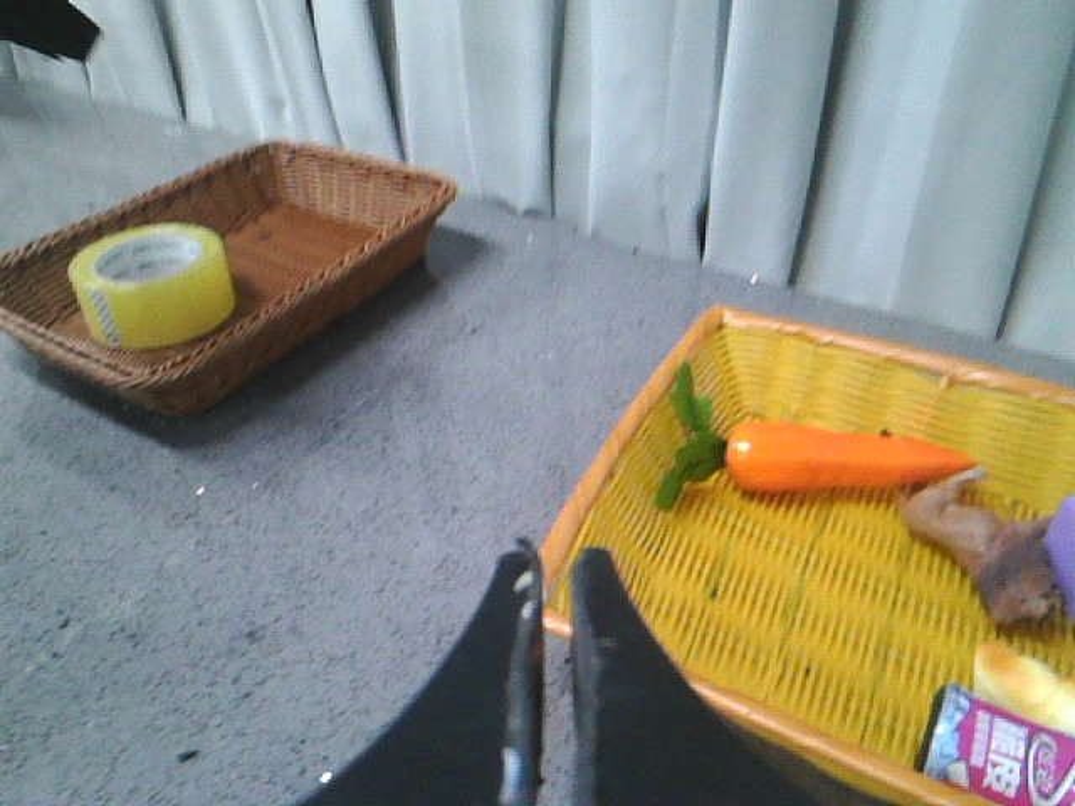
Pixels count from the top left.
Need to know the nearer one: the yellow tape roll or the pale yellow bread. The pale yellow bread.
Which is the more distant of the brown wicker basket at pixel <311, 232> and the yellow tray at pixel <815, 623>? The brown wicker basket.
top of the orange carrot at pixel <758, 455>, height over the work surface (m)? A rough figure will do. 0.05 m.
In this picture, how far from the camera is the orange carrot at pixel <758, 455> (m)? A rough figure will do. 0.48 m.
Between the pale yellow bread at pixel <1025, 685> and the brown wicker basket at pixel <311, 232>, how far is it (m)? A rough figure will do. 0.65 m.
